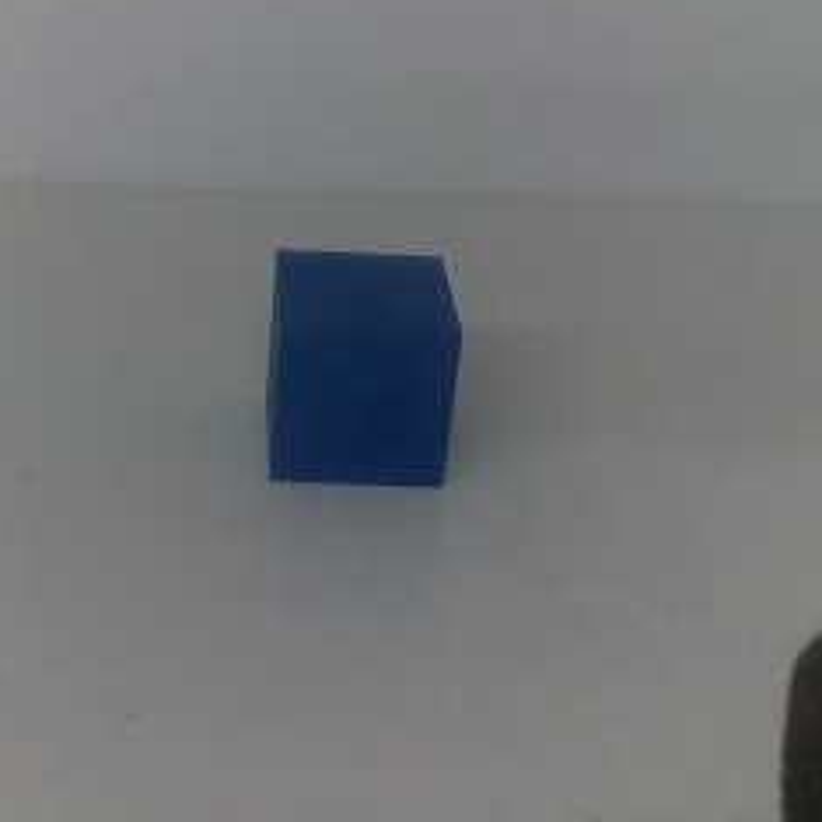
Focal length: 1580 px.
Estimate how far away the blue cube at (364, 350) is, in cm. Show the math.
Real size: about 7.1 cm
Edge pixels: (359, 486), (369, 252)
Size in pixels = sqrt((369 - 359)^2 + (486 - 252)^2) = 234 px
Distance = focal length * real size / size in pixels = 1580 * 7.1 / 234 = 47.9 cm
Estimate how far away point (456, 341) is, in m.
0.44
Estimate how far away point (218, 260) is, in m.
0.60
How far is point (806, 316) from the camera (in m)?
0.57
